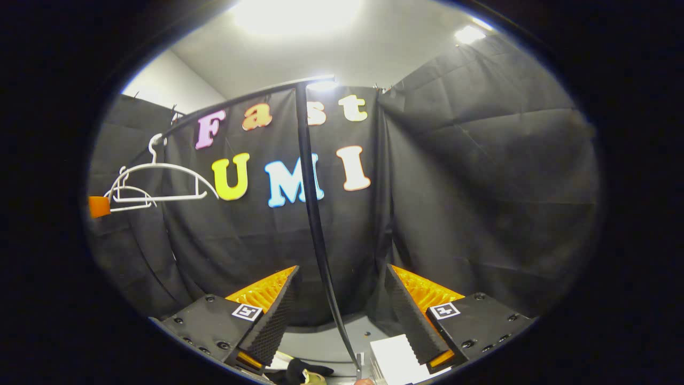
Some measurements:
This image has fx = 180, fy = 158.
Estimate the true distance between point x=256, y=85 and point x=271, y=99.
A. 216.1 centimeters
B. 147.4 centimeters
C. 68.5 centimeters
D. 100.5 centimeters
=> A
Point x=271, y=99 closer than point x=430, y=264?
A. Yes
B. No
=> B
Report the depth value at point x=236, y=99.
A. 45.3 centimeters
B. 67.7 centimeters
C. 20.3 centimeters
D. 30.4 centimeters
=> C
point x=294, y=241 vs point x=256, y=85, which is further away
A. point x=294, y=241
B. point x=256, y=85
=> B
